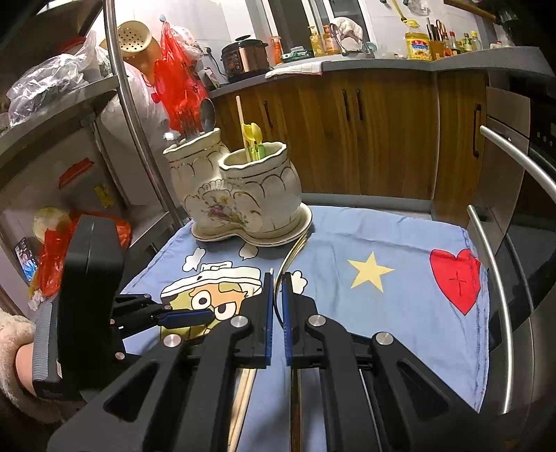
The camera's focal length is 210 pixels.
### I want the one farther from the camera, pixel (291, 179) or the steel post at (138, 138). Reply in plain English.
The steel post at (138, 138).

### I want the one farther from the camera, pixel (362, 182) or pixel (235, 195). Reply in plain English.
Pixel (362, 182).

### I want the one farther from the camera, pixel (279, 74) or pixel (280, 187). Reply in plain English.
Pixel (279, 74).

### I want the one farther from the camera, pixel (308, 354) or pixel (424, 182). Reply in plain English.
Pixel (424, 182).

